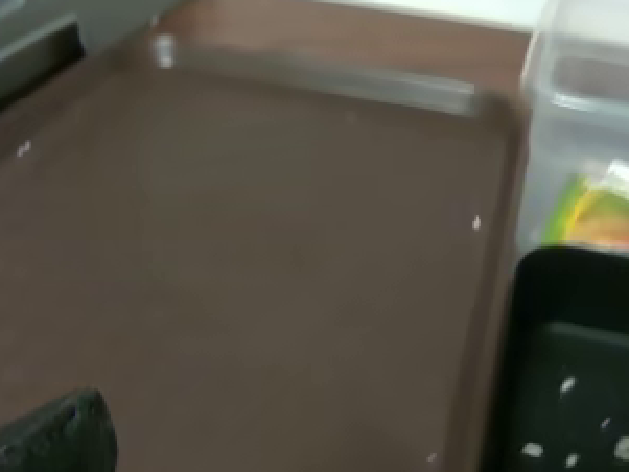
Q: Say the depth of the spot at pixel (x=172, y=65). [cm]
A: 49.9 centimeters
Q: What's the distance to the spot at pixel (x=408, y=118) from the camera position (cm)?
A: 43.9 centimeters
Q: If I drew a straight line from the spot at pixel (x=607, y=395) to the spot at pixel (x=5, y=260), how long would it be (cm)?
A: 27.9 centimeters
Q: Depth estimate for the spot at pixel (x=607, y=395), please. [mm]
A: 265 millimeters
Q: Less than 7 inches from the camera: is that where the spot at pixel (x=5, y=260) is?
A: No
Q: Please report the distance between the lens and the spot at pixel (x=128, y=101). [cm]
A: 46.1 centimeters
